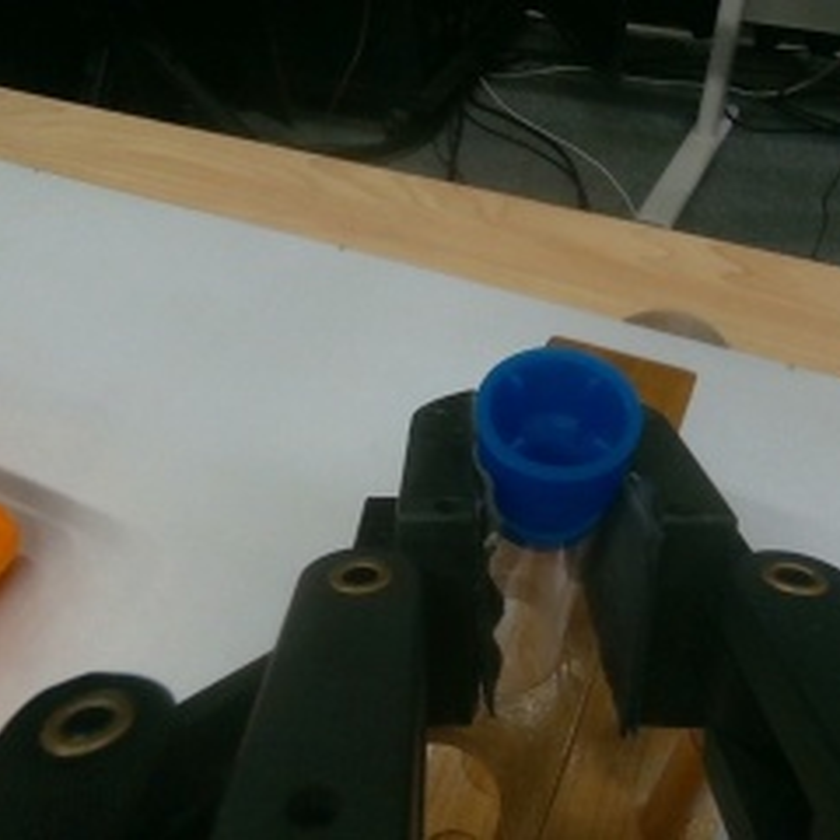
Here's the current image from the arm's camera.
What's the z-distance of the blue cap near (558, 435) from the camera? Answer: Roughly 9.2 cm
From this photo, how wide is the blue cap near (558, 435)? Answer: Roughly 1.8 cm
